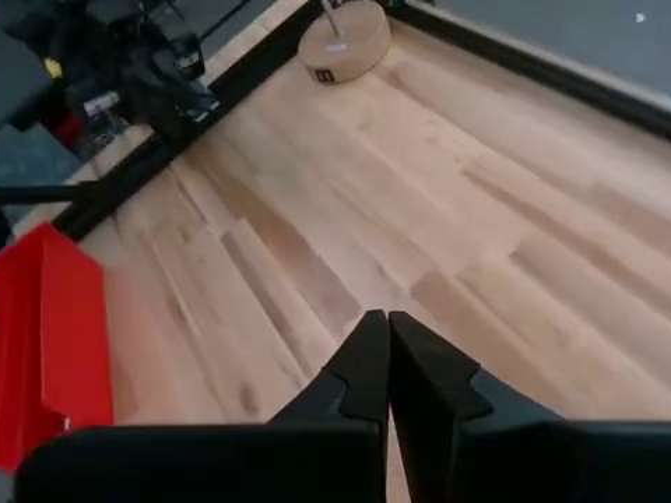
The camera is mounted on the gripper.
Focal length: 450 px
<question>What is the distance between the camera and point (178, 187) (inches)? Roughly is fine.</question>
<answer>28 inches</answer>
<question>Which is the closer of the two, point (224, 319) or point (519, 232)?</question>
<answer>point (519, 232)</answer>
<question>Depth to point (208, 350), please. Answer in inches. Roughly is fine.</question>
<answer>21 inches</answer>
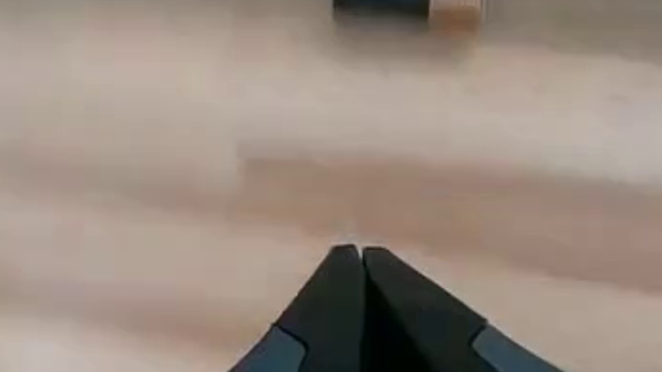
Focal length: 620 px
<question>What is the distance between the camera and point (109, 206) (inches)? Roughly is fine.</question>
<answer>8 inches</answer>
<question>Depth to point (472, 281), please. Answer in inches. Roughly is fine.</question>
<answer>8 inches</answer>
